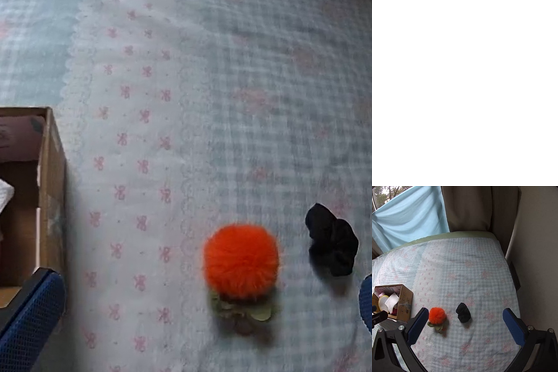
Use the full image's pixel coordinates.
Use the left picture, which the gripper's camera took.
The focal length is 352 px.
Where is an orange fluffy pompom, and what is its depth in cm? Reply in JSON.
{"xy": [241, 261], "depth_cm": 29.7}
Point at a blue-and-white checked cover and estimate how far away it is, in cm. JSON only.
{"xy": [214, 64], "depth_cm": 44.1}
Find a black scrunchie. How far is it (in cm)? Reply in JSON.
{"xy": [332, 247], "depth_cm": 34.5}
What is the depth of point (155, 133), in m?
0.390
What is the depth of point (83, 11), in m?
0.431
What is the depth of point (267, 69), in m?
0.455
